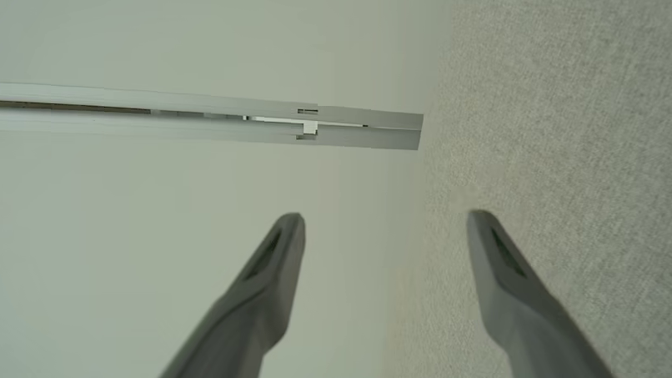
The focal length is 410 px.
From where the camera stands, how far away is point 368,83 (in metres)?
0.723

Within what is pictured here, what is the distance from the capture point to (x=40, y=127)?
0.749 meters

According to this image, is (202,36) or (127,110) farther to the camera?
(127,110)

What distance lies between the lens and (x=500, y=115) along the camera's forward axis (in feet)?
0.797

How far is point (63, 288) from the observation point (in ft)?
3.021

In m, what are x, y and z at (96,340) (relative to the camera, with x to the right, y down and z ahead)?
(-0.554, 0.352, 0.996)

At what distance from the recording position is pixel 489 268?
8.7cm

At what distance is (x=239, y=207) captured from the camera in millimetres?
844

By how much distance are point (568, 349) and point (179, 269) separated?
0.931m

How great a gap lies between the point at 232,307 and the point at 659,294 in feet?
0.465

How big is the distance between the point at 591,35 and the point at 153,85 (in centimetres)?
69.7

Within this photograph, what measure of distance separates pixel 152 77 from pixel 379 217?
0.494m

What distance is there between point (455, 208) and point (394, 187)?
0.531 m

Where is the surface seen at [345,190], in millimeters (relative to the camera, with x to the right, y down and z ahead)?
(23, 4, 834)

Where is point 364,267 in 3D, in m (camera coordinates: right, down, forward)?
(0.069, 0.178, 0.930)

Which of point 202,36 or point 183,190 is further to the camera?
point 183,190

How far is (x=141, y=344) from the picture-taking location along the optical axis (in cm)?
101.0

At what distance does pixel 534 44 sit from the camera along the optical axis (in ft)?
0.693

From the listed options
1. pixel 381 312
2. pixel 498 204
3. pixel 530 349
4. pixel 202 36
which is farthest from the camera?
pixel 381 312

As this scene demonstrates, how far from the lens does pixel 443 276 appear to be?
1.075 ft

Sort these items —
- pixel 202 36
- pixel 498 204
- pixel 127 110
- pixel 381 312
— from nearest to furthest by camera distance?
pixel 498 204 < pixel 202 36 < pixel 127 110 < pixel 381 312

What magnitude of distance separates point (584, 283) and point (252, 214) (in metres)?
0.738

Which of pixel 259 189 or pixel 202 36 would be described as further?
pixel 259 189
